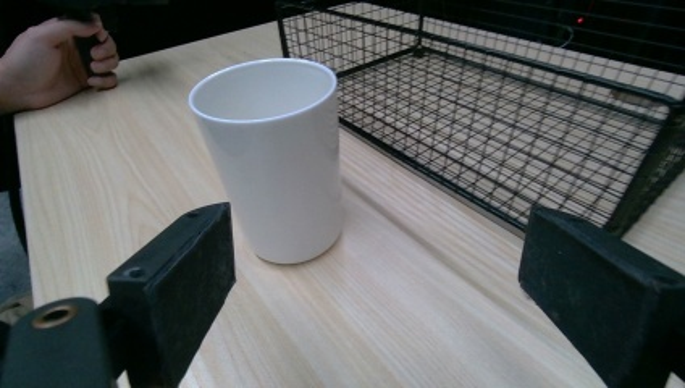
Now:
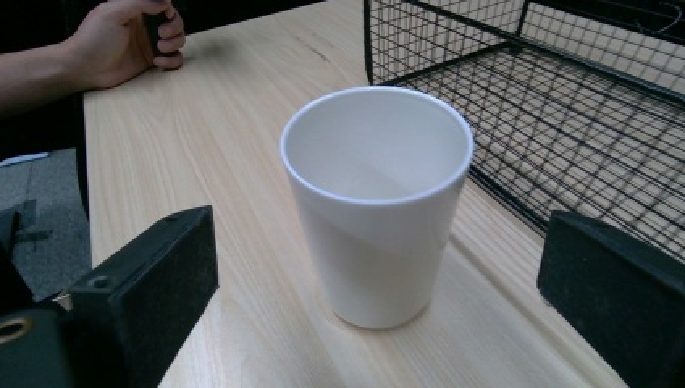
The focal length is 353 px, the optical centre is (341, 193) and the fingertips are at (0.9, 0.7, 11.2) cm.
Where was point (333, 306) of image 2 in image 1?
[256, 249]
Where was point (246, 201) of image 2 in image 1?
[181, 186]
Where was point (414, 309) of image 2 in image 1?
[327, 243]
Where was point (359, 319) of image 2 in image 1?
[280, 256]
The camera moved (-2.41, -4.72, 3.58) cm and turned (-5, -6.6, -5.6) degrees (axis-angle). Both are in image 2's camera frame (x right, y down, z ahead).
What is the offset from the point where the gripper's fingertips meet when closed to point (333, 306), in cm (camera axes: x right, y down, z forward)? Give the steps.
Match in image 1: (256, 249)
Lens distortion: small
Without the rotation = (256, 249) rotated by (5, 6.6, 5.6) degrees = (295, 211)
Disparity in y = 211 − 306 = -95 px
Pixels from centre = 211 − 193 = 18 px
Depth = (focal length × move down − pixels from centre × move ahead) / disparity = (353 × (-4.72) − 18 × 3.58) / (-95) = (-1666.16 − 64.44) / (-95) = -1730.6 / (-95) = 18.2 cm
Right of the camera = (x − centre x) × depth / focal length = (333 − 341) × 18.2 / 353 = -0.4 cm
Down from the camera = (y − centre y) × depth / focal length = (306 − 193) × 18.2 / 353 = 5.8 cm
Offset = (right, down, depth) − fingertips = (-0.4, 5.8, 18.2) − (0.9, 0.7, 11.2) = (-1.3, 5.1, 7.0) cm
Between the fingers? no
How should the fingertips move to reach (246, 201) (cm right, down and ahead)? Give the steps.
Match in image 1: (181, 186)
Lens distortion: small
Without the rotation = (181, 186) rotated by (5, 6.6, 5.6) degrees = (230, 143)
Disparity in y = 143 − 201 = -58 px
Pixels from centre = 143 − 193 = -50 px
Depth = (focal length × move down − pixels from centre × move ahead) / disparity = (353 × (-4.72) − (-50) × 3.58) / (-58) = (-1666.16 − (-179)) / (-58) = -1487.16 / (-58) = 25.6 cm
Right of the camera = (x − centre x) × depth / focal length = (246 − 341) × 25.6 / 353 = -6.9 cm
Down from the camera = (y − centre y) × depth / focal length = (201 − 193) × 25.6 / 353 = 0.6 cm
Offset = (right, down, depth) − fingertips = (-6.9, 0.6, 25.6) − (0.9, 0.7, 11.2) = (-7.8, -0.1, 14.4) cm
Between the fingers? no
